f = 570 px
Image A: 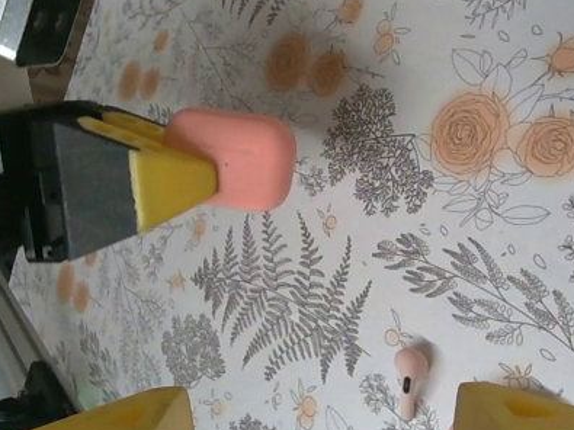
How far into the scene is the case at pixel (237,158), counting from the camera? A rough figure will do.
25 cm
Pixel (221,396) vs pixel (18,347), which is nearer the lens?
pixel (221,396)
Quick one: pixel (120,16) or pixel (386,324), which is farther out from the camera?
pixel (120,16)
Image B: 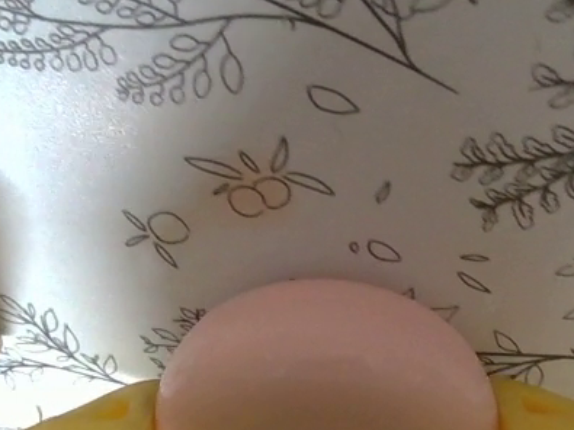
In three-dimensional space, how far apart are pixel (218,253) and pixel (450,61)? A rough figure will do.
4 cm
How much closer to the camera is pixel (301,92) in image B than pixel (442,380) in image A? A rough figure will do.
18 cm
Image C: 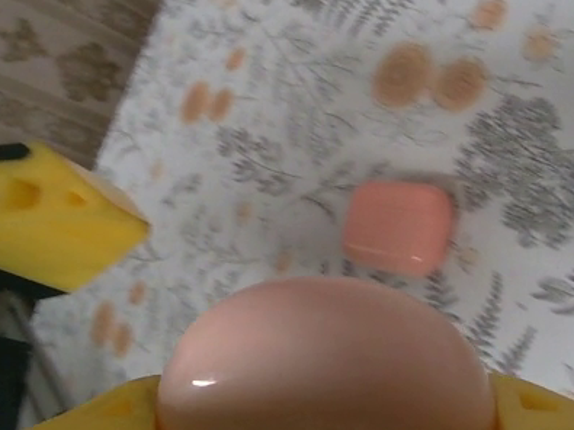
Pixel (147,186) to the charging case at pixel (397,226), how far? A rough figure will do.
29 cm
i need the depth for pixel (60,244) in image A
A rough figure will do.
25 cm
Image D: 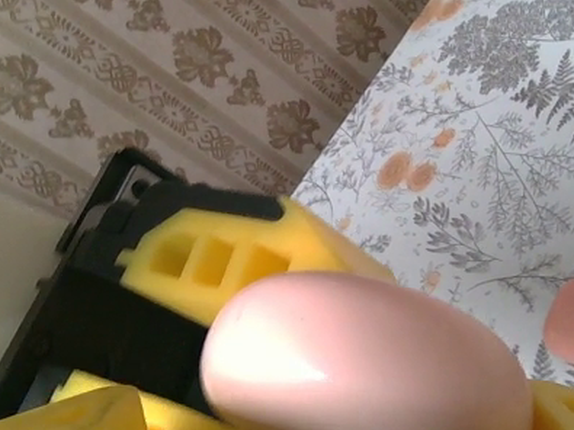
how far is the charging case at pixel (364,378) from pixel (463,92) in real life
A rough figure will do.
46 cm
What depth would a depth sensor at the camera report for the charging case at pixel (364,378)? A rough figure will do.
7 cm
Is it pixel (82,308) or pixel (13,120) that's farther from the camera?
pixel (13,120)
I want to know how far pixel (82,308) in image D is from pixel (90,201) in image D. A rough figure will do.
3 cm
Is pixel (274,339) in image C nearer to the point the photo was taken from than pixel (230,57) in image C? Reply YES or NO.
YES
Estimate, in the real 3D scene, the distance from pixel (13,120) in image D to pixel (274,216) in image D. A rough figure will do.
57 cm
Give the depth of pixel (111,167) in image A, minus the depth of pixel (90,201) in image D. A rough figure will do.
8 cm
